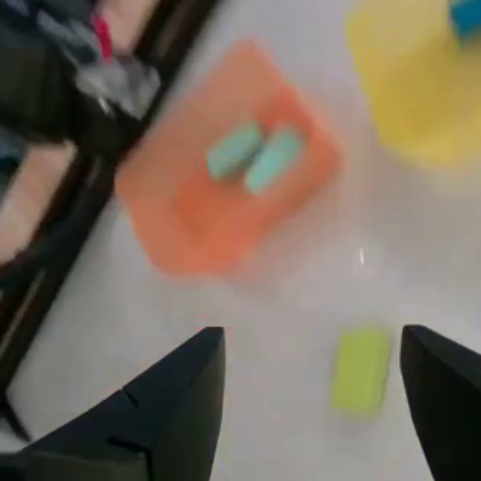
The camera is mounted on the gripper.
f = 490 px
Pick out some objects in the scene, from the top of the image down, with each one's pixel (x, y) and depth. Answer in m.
- mint green block: [285, 147], 0.415 m
- mint green block: [236, 150], 0.459 m
- orange tray: [186, 223], 0.498 m
- lime green block: [362, 362], 0.362 m

